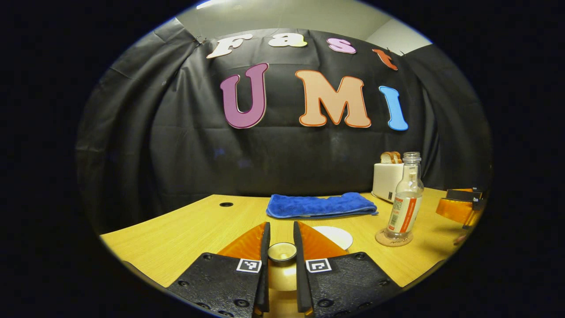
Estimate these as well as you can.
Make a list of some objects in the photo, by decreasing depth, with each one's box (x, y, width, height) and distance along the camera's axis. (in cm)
- purple letter: [220, 63, 48, 66], 57.6 cm
- blue letter: [379, 86, 29, 45], 54.2 cm
- orange letter: [295, 70, 76, 58], 53.6 cm
- bread slice: [380, 151, 16, 13], 47.7 cm
- white toaster: [371, 163, 33, 39], 45.3 cm
- blue towel: [267, 192, 111, 27], 40.7 cm
- round cork coaster: [375, 228, 39, 18], 21.2 cm
- white plate: [313, 226, 40, 24], 17.5 cm

